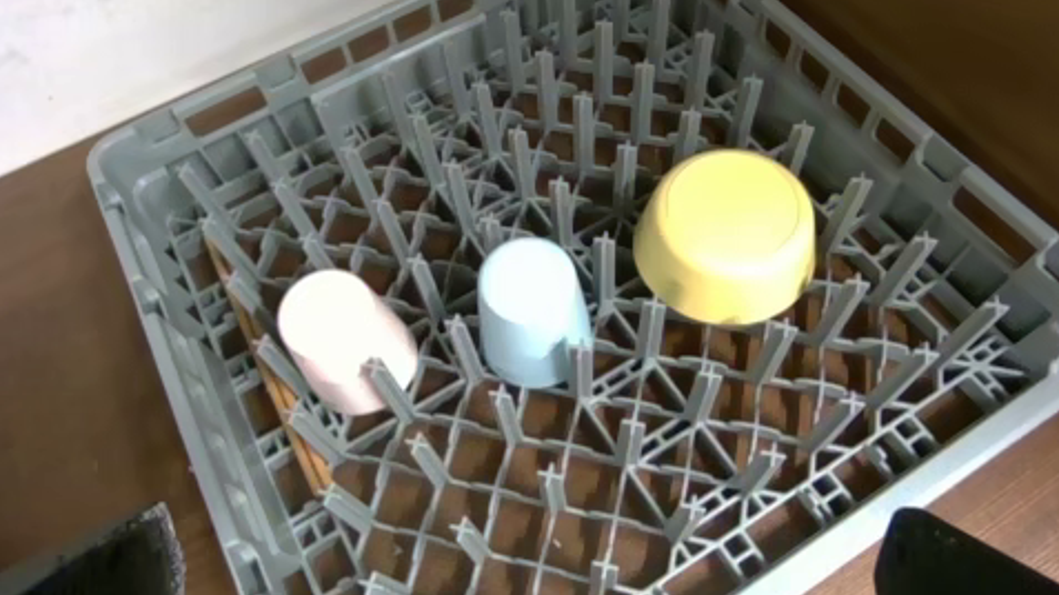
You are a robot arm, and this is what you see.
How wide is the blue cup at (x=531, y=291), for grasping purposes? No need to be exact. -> Roughly 6 cm.
